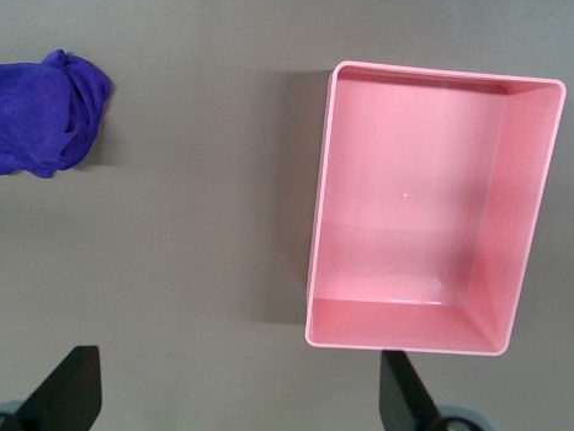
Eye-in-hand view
Find the depth of the surface at x=360, y=193.
(A) 45.2 in
(B) 23.9 in
(B) 23.9 in
Give me the direct distance from the surface at x=446, y=323 to the surface at x=569, y=3.
(A) 6.6 in
(B) 10.4 in
(C) 16.3 in
(C) 16.3 in
Estimate the distance from the camera to the surface at x=569, y=3.
(A) 46.8 in
(B) 21.6 in
(B) 21.6 in
The surface at x=92, y=317 is how far from the camera?
(A) 77.0 in
(B) 44.4 in
(C) 25.5 in
(C) 25.5 in
